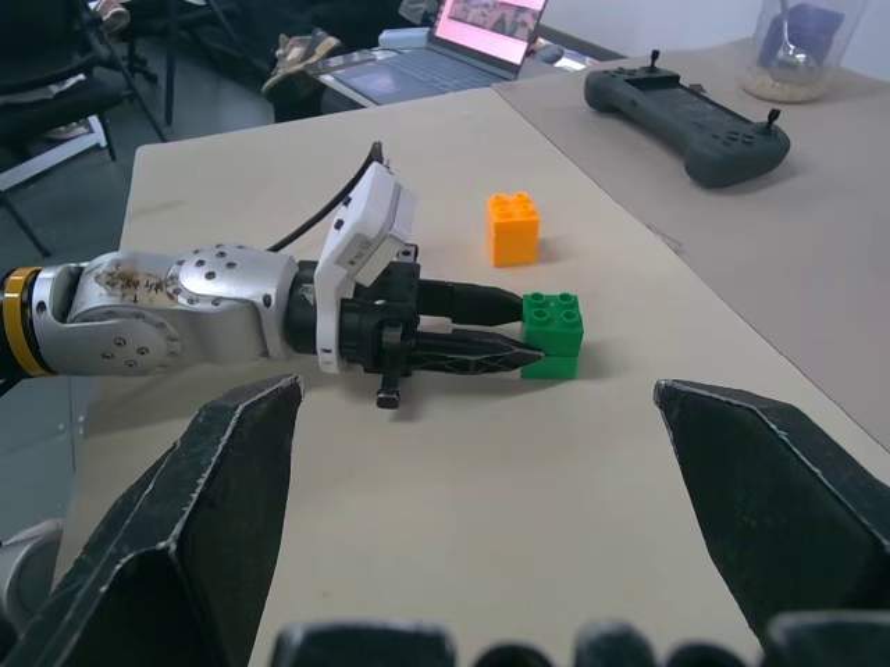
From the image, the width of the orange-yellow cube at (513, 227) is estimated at 3.3 cm.
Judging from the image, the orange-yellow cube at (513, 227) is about 5.0 cm long.
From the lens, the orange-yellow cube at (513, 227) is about 36.6 cm away.
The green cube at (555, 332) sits 28.7 cm from the camera.
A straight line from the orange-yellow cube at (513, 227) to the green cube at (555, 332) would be 10.6 cm long.
